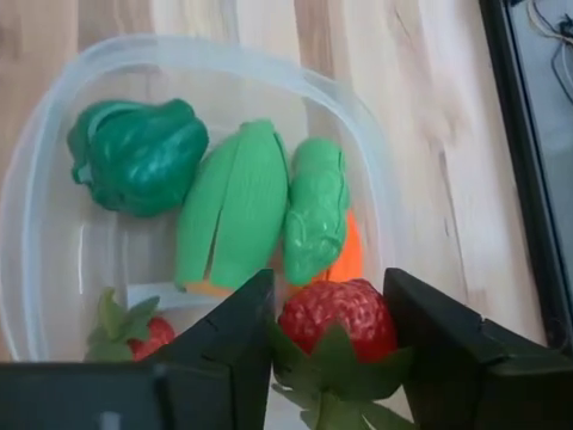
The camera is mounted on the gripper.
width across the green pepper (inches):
2.0
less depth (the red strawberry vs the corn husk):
red strawberry
